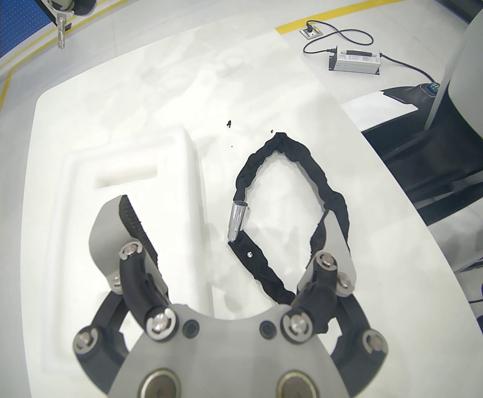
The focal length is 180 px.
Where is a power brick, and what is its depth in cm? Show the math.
Position in the image: (355, 61)
Edges: (329, 59), (380, 63)
Span in the image = √((380 − 329)² + (63 − 59)²) = 51 px
Actual span ≈ 27.4 cm
Depth = focal length × actual span / span in the image = 180 × 27.4 / 51 = 96.7 cm
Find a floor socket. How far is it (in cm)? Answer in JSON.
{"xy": [312, 34], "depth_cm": 111.7}
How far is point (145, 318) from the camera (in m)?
0.064
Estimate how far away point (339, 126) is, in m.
0.281
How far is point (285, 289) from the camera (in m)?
0.196
